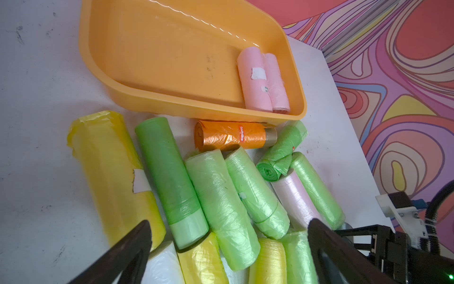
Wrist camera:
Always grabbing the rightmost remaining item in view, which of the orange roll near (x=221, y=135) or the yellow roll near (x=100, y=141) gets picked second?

the yellow roll

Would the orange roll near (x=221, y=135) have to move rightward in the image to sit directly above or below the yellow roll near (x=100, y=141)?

no

